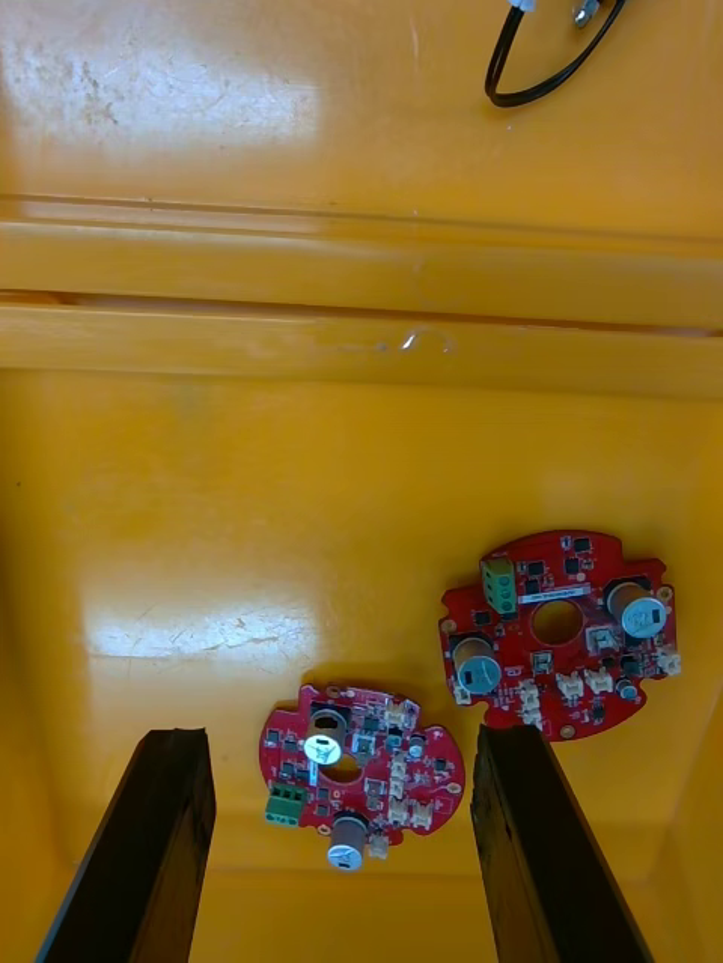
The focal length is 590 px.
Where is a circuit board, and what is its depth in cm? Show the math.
Position in the image: (553, 634)
Endpoints: (441, 646), (673, 625)
Size in pixels = √((673 − 441)² + (646 − 625)²) = 233 px
Physical size ≈ 9.0 cm
Depth = focal length × physical size ÷ size in pixels = 590 × 9.0 ÷ 233 = 22.8 cm
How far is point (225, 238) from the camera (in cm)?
12.4
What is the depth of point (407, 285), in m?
0.128
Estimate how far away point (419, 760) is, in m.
0.249
